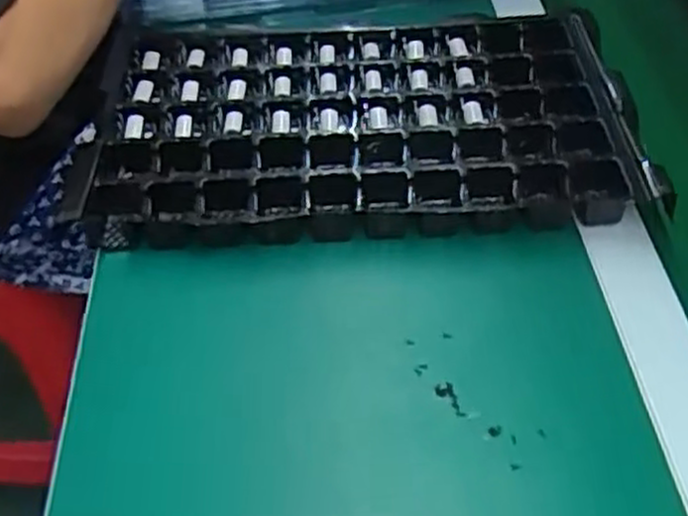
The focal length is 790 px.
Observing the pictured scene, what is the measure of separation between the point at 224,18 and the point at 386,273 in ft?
0.907

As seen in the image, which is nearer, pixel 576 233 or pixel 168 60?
pixel 576 233

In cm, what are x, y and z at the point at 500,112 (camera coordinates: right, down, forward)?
(10.5, -9.9, 52.6)

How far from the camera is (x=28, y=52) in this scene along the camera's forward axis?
0.458 m

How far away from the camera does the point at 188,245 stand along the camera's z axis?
48.5 centimetres

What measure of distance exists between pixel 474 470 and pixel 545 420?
0.046 metres

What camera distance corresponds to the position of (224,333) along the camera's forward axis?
453 millimetres

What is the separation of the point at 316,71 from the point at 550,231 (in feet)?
0.664

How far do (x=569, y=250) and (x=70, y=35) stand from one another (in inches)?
13.13

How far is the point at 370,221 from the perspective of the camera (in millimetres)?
481

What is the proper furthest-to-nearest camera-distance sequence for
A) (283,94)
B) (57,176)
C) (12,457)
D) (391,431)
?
(12,457)
(57,176)
(283,94)
(391,431)

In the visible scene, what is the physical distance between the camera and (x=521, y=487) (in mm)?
395

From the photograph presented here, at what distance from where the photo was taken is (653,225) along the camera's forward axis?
0.466 metres

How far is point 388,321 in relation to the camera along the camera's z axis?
0.446 metres

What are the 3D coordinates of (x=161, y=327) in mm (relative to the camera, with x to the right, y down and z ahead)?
(-104, 38, 459)

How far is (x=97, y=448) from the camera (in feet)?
1.390

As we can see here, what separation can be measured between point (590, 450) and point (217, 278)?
0.742 ft

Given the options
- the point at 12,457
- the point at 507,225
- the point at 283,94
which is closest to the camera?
the point at 507,225

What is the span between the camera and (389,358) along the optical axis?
1.430 ft

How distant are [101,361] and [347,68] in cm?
26.3

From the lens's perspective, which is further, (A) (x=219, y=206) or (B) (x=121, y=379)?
(A) (x=219, y=206)

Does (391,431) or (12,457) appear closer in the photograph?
(391,431)

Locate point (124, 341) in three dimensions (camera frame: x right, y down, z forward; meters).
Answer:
(-0.122, 0.045, 0.454)
